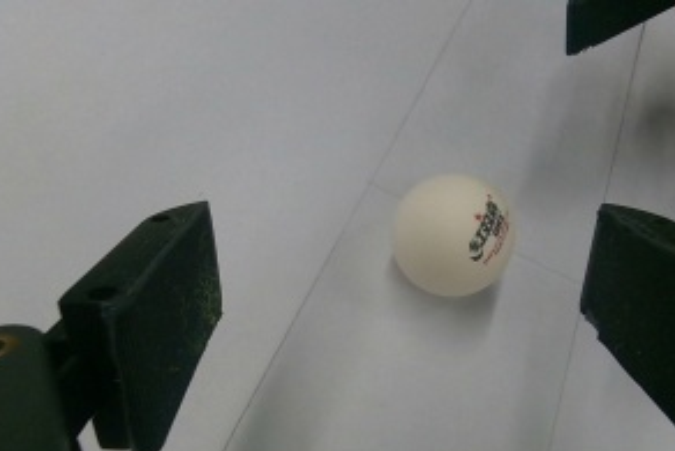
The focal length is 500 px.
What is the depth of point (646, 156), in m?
0.236
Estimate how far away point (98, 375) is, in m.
0.074
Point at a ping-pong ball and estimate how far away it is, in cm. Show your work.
Position in the image: (454, 225)
Endpoints: (394, 235), (514, 235)
Apparent size = 514 - 394 = 120 px
True size ≈ 3.7 cm
Depth = focal length × true size / apparent size = 500 × 3.7 / 120 = 15.4 cm
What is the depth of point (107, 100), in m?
0.189
